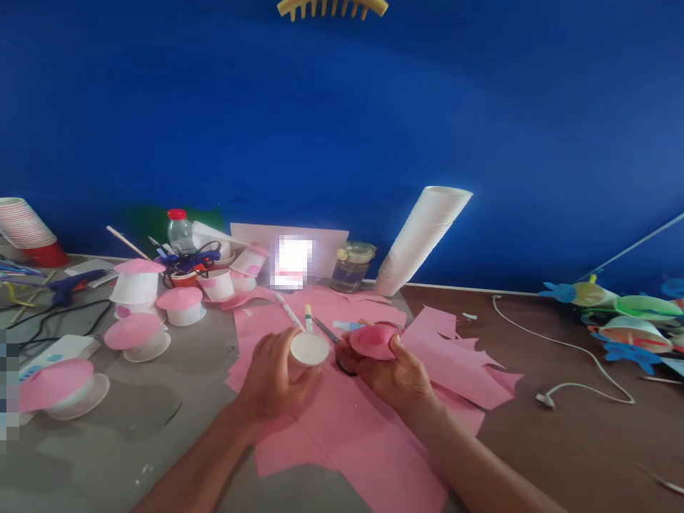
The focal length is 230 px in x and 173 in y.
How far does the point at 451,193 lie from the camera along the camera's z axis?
0.400 metres

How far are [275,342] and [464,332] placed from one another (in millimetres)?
400

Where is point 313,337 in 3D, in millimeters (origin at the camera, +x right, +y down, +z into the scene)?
(-41, 149, 311)

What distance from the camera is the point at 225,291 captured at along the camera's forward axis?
0.429m

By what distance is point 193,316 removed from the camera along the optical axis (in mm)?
382

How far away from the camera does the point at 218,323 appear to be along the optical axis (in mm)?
396

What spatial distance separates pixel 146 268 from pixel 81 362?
182 millimetres

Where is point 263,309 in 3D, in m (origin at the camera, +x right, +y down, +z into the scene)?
(-0.162, 0.147, 0.448)

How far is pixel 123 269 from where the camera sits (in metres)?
0.290

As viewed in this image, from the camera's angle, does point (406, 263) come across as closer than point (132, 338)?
No

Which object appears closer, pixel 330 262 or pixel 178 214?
pixel 178 214

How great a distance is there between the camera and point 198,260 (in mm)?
373

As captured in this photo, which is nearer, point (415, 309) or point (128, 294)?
point (128, 294)

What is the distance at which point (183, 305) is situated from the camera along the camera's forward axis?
0.351 metres

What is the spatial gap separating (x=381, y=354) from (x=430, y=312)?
9.91 inches

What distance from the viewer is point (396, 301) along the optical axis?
570mm

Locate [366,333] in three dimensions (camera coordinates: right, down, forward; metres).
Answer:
(0.032, 0.146, 0.342)

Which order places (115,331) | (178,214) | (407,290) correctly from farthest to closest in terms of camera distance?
(407,290) → (178,214) → (115,331)

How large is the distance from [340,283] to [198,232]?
1.124 ft

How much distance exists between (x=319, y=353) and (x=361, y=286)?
1.005 ft

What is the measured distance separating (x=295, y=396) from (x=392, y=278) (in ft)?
1.126

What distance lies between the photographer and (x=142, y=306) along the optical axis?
0.313m

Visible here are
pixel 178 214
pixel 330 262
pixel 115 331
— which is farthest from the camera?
pixel 330 262
